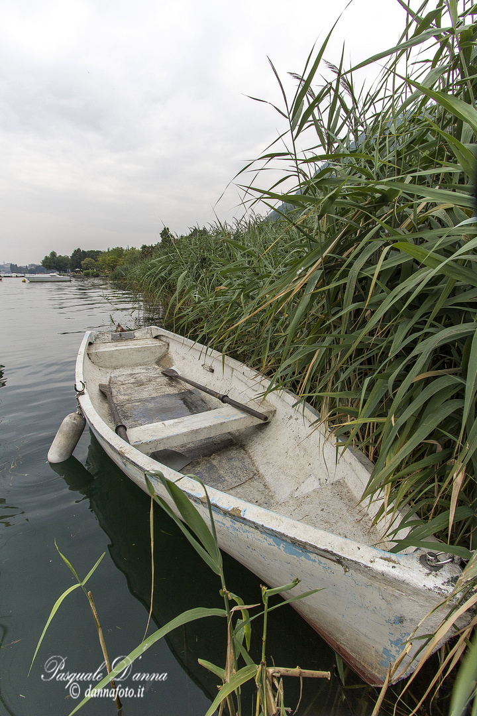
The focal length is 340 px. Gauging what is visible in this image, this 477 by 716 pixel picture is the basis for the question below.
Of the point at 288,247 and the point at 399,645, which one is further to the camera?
the point at 288,247

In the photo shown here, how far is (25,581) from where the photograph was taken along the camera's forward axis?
1727mm

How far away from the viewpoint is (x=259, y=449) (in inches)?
97.3

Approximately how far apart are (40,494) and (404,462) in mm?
2384

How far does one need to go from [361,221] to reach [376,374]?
730 mm

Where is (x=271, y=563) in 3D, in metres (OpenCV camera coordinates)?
(0.12, 0.78, 1.29)

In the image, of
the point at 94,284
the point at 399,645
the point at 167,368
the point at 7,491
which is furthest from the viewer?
the point at 94,284

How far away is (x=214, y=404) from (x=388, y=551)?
2.38 meters

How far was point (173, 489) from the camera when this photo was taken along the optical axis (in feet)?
2.43

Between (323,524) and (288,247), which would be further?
(288,247)

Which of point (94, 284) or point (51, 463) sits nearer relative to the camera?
point (51, 463)

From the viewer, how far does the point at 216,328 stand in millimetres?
3338

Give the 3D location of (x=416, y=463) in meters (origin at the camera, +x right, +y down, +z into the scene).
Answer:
(0.58, 0.35, 1.12)

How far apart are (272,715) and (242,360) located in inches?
115

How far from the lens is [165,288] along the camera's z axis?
5.89 metres

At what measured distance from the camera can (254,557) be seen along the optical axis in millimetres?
1359

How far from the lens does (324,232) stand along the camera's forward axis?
162 centimetres

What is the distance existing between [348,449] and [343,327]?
0.63 meters

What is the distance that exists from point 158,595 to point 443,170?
6.95ft

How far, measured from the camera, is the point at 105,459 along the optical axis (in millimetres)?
2914

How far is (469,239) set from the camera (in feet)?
3.95

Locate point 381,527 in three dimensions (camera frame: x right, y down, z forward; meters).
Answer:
(0.59, 0.70, 1.41)

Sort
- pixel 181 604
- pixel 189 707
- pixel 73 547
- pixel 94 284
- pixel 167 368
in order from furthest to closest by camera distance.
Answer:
pixel 94 284
pixel 167 368
pixel 73 547
pixel 181 604
pixel 189 707
